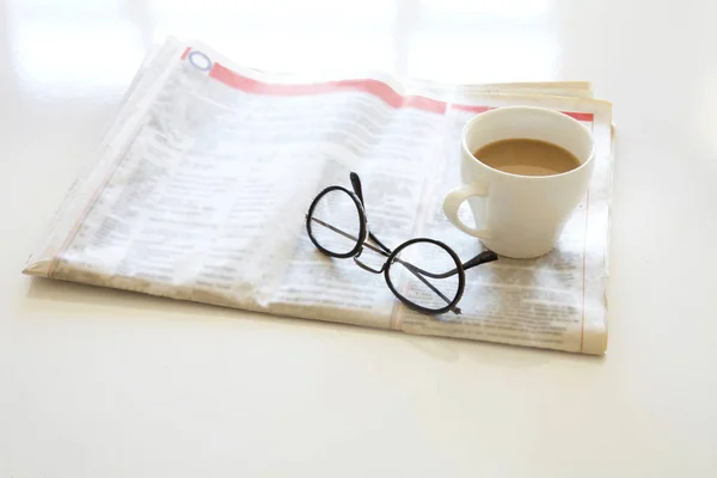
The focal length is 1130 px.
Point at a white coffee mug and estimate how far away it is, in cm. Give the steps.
Position in the image: (518, 195)
Edge pixels: (491, 250), (550, 110)
Apparent size = √((550 − 491)² + (250 − 110)²) = 152 px
Physical size ≈ 9.7 cm
Depth = focal length × physical size / apparent size = 1130 × 9.7 / 152 = 72.1 cm
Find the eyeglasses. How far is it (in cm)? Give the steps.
Position in the image: (402, 265)
Edge pixels: (311, 206), (461, 294)
Apparent size = √((461 − 311)² + (294 − 206)²) = 174 px
Physical size ≈ 11.6 cm
Depth = focal length × physical size / apparent size = 1130 × 11.6 / 174 = 75.3 cm
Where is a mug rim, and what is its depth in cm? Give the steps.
Position in the image: (531, 109)
Edge pixels: (460, 134), (595, 148)
Apparent size = √((595 − 460)² + (148 − 134)²) = 136 px
Physical size ≈ 8.8 cm
Depth = focal length × physical size / apparent size = 1130 × 8.8 / 136 = 73.1 cm
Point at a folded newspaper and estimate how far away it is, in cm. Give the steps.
Position in the image: (263, 177)
Edge pixels: (86, 172), (607, 234)
Apparent size = √((607 − 86)² + (234 − 172)²) = 525 px
Physical size ≈ 37.1 cm
Depth = focal length × physical size / apparent size = 1130 × 37.1 / 525 = 79.9 cm
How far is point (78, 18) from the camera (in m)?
1.020
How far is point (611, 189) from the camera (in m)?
0.790
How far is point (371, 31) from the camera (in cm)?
99.2
